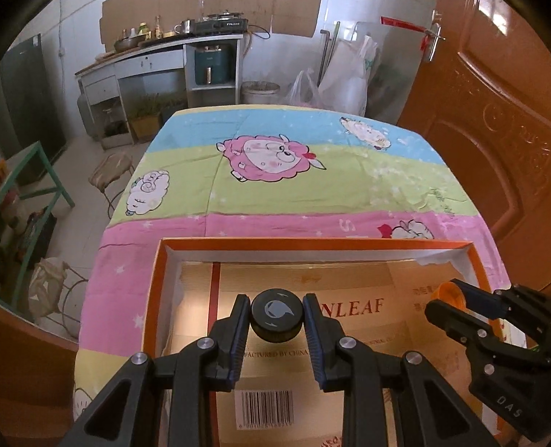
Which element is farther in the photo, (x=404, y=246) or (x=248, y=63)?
(x=248, y=63)

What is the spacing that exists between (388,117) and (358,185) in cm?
124.4

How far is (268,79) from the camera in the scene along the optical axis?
1519mm

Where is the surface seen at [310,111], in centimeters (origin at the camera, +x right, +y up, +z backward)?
(6.5, 21.3, -37.8)

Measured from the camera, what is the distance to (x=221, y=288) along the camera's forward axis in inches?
6.20

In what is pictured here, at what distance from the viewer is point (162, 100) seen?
1352mm

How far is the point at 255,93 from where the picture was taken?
1345 mm

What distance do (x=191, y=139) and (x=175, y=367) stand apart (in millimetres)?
302

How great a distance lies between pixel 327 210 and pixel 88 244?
1217mm

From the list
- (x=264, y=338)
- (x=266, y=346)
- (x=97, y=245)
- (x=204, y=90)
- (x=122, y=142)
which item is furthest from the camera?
(x=122, y=142)

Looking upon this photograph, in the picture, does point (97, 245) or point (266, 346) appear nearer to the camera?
point (266, 346)

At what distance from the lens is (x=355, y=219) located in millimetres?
217

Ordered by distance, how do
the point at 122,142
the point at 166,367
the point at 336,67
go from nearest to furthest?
the point at 166,367 < the point at 336,67 < the point at 122,142

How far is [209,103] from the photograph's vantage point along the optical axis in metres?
1.347

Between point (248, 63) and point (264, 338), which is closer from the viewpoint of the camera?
point (264, 338)

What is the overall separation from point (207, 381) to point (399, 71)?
5.075 ft

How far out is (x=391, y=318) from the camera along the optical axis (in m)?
0.149

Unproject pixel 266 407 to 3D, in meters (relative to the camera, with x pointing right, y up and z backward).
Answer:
(-0.006, -0.115, -0.104)

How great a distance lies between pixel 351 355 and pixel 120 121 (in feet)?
6.363

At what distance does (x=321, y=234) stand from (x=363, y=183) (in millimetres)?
105

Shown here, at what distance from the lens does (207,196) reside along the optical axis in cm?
22.0

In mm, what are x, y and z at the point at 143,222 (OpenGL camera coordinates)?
(-130, 4, -191)

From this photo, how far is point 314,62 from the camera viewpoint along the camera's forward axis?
1414 mm
